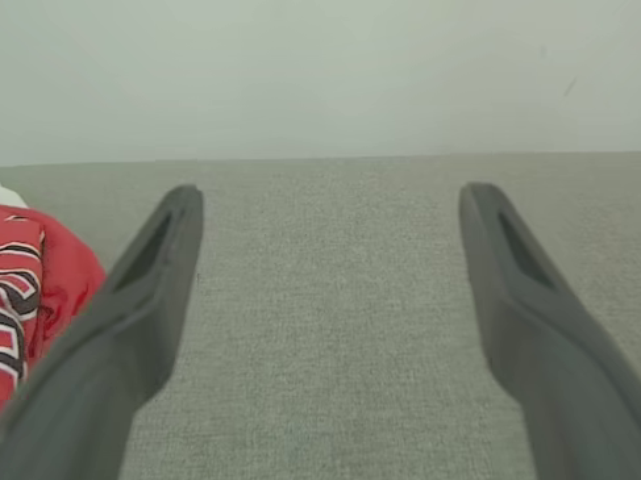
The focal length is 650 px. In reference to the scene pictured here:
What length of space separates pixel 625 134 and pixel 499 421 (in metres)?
0.505

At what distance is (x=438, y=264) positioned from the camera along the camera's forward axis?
0.335 meters

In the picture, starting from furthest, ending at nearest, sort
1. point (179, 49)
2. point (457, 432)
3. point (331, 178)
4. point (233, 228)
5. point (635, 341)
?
point (179, 49), point (331, 178), point (233, 228), point (635, 341), point (457, 432)

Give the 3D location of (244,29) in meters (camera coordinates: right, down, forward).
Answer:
(-0.070, -0.200, 0.586)

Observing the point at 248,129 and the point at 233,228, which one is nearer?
the point at 233,228

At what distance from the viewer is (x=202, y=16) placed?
57.9 cm

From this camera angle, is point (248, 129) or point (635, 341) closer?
point (635, 341)

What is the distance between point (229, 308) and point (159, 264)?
8.75 inches

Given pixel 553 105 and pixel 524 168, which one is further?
pixel 553 105

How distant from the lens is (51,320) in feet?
0.896

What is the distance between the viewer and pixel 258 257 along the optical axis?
0.343m

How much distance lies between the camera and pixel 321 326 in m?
0.295

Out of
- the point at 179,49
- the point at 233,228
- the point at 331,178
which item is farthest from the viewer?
the point at 179,49

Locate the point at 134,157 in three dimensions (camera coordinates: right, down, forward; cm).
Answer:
(-18.9, -8.5, 64.7)

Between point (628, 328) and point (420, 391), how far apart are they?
10.7 cm

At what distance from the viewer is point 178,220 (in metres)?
0.096

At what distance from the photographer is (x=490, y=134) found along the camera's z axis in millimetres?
643

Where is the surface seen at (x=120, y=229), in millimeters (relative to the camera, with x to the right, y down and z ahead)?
(-118, -6, 379)

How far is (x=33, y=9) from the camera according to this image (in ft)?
1.878

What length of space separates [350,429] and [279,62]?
0.434 m

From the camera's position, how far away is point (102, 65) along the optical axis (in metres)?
0.599

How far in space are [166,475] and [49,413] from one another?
181 millimetres
